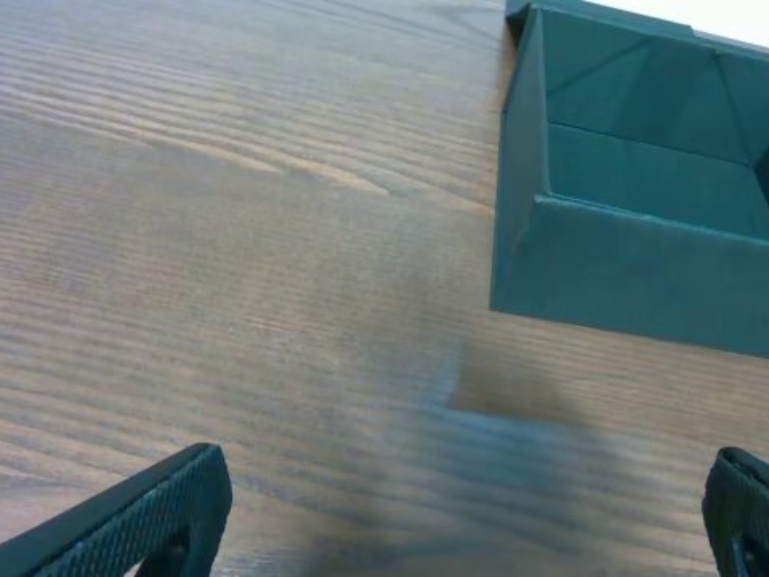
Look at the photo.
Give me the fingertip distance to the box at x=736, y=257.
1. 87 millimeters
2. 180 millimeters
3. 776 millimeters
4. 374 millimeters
2
